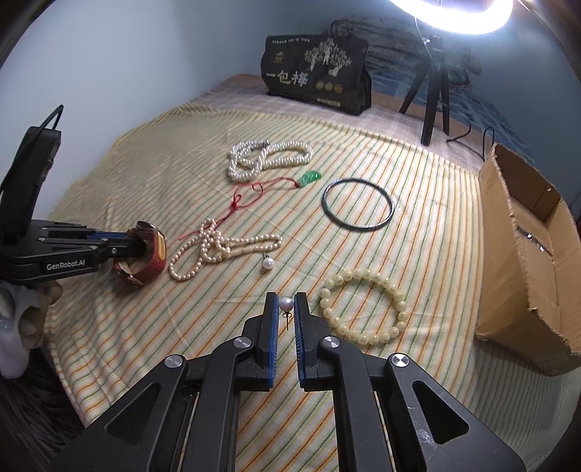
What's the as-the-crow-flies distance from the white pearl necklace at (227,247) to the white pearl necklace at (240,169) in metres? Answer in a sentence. The white pearl necklace at (227,247) and the white pearl necklace at (240,169) are 0.114 m apart.
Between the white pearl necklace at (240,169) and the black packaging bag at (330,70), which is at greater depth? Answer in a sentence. Of the two, the white pearl necklace at (240,169) and the black packaging bag at (330,70), the farther is the black packaging bag.
